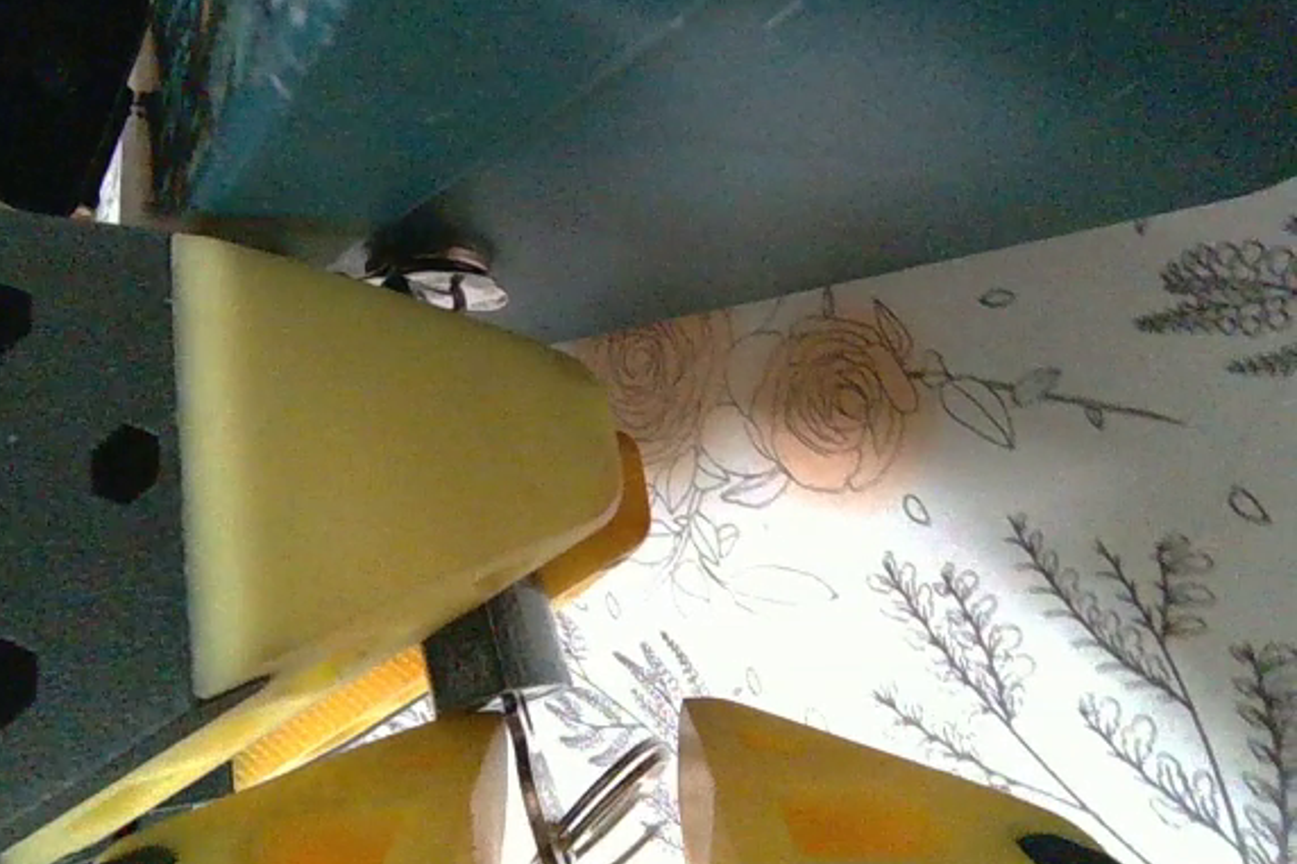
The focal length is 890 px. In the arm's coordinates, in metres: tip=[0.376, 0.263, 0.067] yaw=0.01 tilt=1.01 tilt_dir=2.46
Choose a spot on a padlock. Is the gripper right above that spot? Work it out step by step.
Padlock: pixel (495, 649)
Where the gripper would land: (589, 744)
Offset right in the image ≈ 0.002 m
Offset up in the image ≈ 0.011 m
Image right, in the arm's axes = (cos(yaw), sin(yaw)) = (cos(0.01), sin(0.01)) = (1.000, 0.010)
Image up, in the arm's axes = (-sin(yaw), cos(yaw)) = (-0.010, 1.000)
Move = offset right × image right + offset up × image up = 0.002 × (1.000, 0.010) + 0.011 × (-0.010, 1.000) = (0.002, 0.011) m
New position = tip + move = (0.376, 0.263) + (0.002, 0.011) = (0.378, 0.274) m
Length of the move = √(0.002² + 0.011²) = 0.011 m
Lined up (within 0.02 m)? 0.011 < 0.02, so yes
